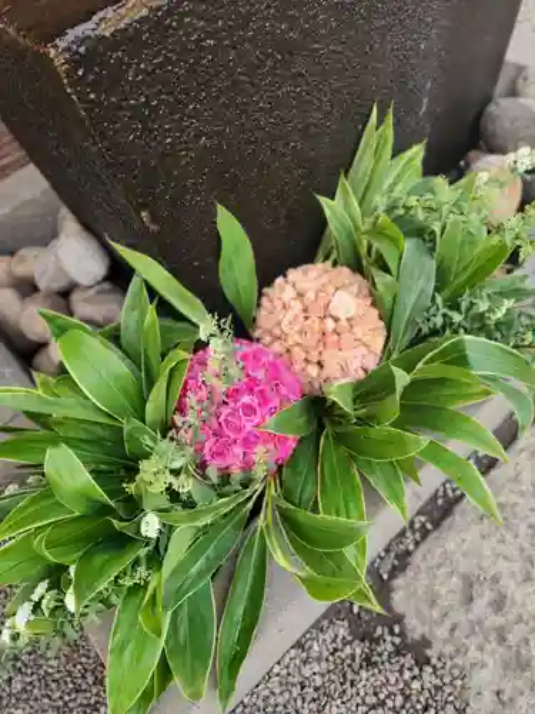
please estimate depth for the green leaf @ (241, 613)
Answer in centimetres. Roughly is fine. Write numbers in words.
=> One hundred twenty-one centimetres.
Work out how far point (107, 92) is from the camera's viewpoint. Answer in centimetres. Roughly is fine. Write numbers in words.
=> One hundred seven centimetres.
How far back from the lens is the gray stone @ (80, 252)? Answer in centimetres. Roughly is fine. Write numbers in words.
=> One hundred forty-six centimetres.
